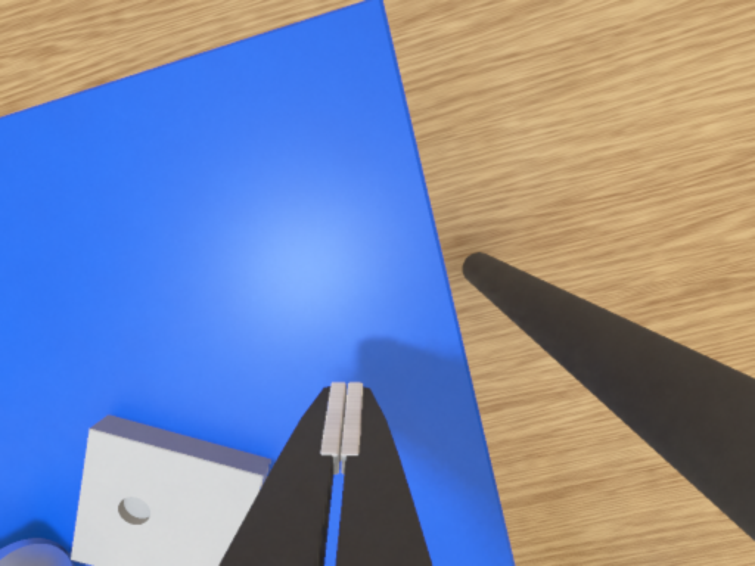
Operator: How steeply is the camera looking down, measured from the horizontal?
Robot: Approx. 78 degrees.
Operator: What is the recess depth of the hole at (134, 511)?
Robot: Approx. 4 mm.
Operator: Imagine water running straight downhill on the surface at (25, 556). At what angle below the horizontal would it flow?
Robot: Approx. 90 degrees.
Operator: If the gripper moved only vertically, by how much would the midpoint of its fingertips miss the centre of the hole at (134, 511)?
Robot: Approx. 142 mm.
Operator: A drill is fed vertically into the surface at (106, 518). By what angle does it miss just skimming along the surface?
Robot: Approx. 90 degrees.
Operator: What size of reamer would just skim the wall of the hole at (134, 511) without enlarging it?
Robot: Approx. 17 mm.
